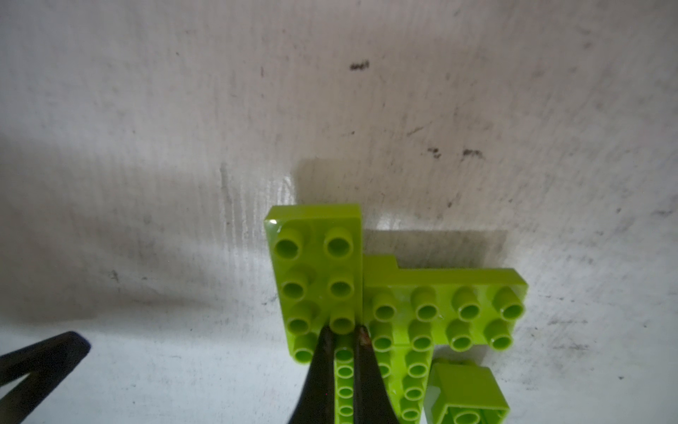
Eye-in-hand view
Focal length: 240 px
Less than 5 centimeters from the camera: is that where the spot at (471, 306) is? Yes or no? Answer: no
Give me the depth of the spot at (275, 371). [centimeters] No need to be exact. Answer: 14
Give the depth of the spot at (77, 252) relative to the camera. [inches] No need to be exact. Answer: 4
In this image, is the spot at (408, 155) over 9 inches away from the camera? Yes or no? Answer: no
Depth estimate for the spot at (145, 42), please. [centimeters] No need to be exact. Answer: 8
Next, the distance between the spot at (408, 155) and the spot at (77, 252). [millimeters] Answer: 153
